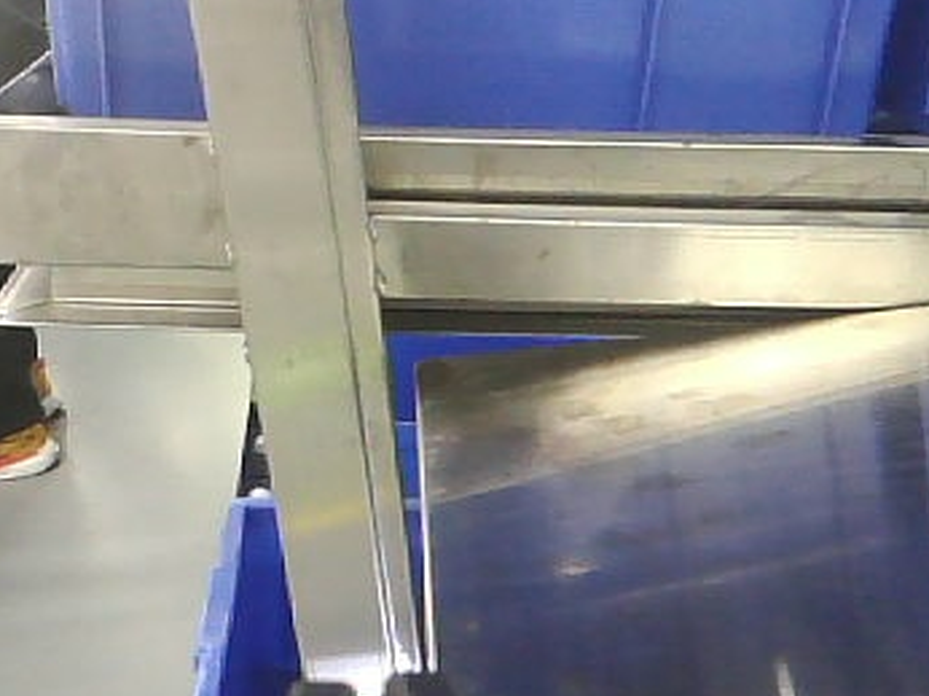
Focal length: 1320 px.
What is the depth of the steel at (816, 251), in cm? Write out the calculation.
Actual span ~ 4.3 cm
Opposite edges: (816, 308), (817, 217)
Span in pixels = sqrt((817 - 816)**2 + (308 - 217)**2) = 91 px
Depth = focal length * actual span / span in pixels = 1320 * 4.3 / 91 = 62.4 cm
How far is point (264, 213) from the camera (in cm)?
59.8
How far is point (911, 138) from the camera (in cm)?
67.2
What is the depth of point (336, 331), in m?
0.621
